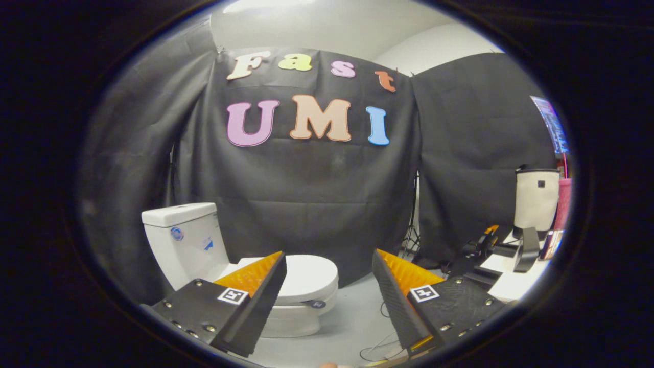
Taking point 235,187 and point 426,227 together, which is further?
point 426,227

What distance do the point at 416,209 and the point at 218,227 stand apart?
1.293 metres

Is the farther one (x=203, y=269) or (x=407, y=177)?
(x=407, y=177)

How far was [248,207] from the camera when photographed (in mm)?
861

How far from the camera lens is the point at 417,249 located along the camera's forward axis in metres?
1.119

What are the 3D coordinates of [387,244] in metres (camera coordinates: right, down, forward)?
(0.396, 0.440, 1.092)

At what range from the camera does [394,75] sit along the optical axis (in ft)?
3.554

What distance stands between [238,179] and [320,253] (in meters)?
0.689

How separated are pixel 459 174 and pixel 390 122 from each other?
2.062 feet

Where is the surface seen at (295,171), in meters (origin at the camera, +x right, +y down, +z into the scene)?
(-0.197, -0.118, 0.898)

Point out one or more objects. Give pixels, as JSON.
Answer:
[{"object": "white toilet", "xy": [286, 312]}, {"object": "pale bag", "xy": [536, 202]}, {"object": "tank", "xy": [179, 230]}]

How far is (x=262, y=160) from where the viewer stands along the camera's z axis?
33.98 inches

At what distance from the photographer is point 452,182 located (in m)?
0.893

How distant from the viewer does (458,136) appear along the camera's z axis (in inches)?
32.98

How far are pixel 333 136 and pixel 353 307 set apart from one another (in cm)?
115.9

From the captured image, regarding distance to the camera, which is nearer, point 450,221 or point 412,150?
point 450,221

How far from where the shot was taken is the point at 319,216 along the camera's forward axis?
0.921 m

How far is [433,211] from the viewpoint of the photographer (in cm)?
102.0
